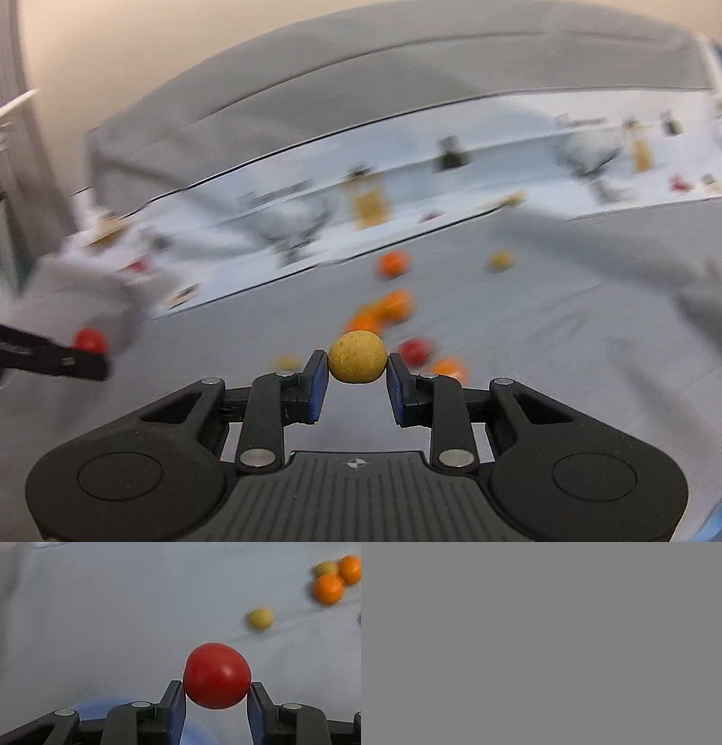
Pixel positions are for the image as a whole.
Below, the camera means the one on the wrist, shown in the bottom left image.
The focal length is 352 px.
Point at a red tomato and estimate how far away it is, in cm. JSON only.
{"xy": [216, 675], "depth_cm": 14.2}
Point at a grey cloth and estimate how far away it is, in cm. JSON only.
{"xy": [134, 601], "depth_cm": 41.7}
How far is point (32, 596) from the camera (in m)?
0.406
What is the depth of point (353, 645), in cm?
39.6
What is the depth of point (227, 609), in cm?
41.9
